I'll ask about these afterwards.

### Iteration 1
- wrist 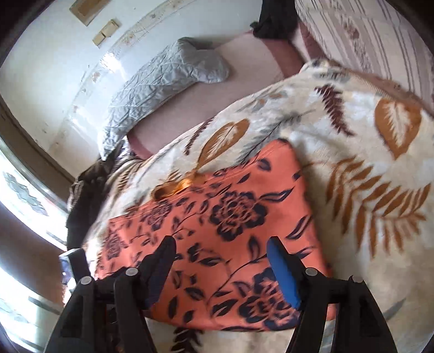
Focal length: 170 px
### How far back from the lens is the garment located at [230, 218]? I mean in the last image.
about 0.210 meters


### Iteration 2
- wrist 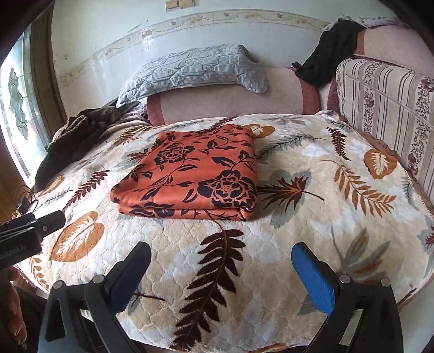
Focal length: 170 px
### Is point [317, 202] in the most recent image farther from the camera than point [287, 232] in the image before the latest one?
yep

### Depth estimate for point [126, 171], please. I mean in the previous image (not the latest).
about 0.692 meters

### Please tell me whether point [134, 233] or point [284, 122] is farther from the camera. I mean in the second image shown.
point [284, 122]

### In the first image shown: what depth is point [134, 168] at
about 0.698 meters

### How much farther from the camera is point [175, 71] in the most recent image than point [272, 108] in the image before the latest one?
0.191 meters

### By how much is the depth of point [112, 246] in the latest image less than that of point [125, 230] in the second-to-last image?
0.138 meters

